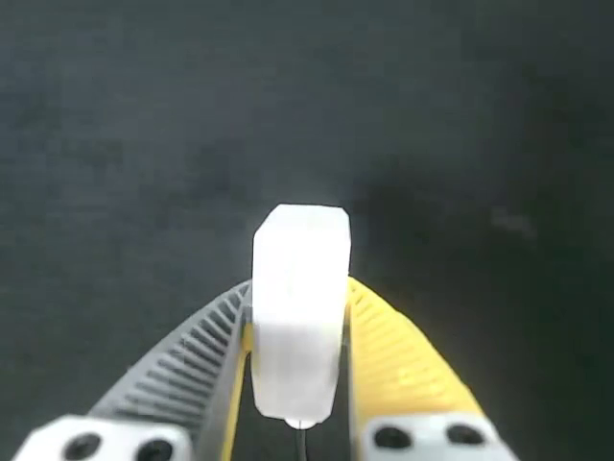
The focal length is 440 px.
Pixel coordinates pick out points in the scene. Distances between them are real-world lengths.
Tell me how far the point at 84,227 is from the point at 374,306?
12.9 centimetres

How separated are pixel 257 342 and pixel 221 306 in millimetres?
13

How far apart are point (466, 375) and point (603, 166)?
0.336 feet

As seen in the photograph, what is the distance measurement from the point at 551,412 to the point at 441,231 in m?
0.104

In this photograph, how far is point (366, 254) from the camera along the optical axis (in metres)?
0.181

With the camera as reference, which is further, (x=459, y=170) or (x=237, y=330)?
(x=459, y=170)

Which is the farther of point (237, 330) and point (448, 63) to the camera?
point (448, 63)

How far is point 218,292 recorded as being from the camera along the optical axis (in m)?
0.188

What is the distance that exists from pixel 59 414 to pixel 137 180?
125mm

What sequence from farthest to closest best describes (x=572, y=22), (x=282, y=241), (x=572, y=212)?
1. (x=572, y=212)
2. (x=572, y=22)
3. (x=282, y=241)

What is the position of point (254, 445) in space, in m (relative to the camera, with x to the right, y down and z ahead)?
(-0.020, 0.105, 0.211)

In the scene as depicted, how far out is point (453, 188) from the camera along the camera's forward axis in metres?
0.171

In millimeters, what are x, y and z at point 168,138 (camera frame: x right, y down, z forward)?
(-50, -33, 169)

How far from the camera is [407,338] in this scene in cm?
10.3

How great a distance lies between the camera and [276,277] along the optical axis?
106mm

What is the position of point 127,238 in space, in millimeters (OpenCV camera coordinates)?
(-71, 6, 182)

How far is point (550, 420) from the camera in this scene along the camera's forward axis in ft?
0.661

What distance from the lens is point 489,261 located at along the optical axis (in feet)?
0.589

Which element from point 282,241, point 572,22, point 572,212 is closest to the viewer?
point 282,241

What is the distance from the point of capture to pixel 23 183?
6.97 inches

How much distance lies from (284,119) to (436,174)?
0.062 meters

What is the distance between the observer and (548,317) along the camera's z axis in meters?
0.186
